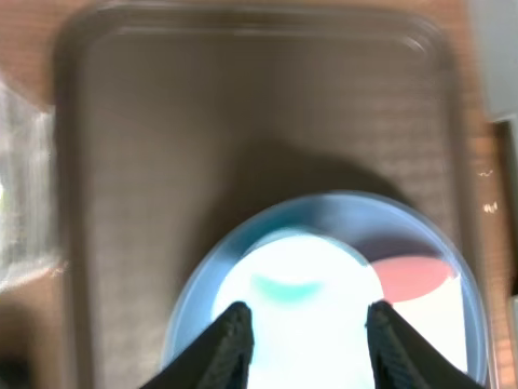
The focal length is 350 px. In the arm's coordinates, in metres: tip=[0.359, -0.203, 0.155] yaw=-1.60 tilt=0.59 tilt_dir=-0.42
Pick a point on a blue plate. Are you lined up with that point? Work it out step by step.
Blue plate: pixel (364, 219)
Going straight down, the gripper lands at: (248, 261)
Error right in the picture ≈ 0.074 m
Error up in the picture ≈ 0.030 m
Picture right, in the arm's axes = (cos(yaw), sin(yaw)) = (cos(-1.60), sin(-1.60)) = (-0.029, -1.000)
Picture up, in the arm's axes = (-sin(yaw), cos(yaw)) = (1.000, -0.029)
Move = error right × picture right + error up × picture up = 0.074 × (-0.029, -1.000) + 0.030 × (1.000, -0.029) = (0.028, -0.075) m
Goal = tip + move = (0.359, -0.203) + (0.028, -0.075) = (0.387, -0.278) m
Distance to move = √(0.028² + (-0.075)²) = 0.080 m
Lined up (within 0.02 m)? 0.080 ≥ 0.02, so no
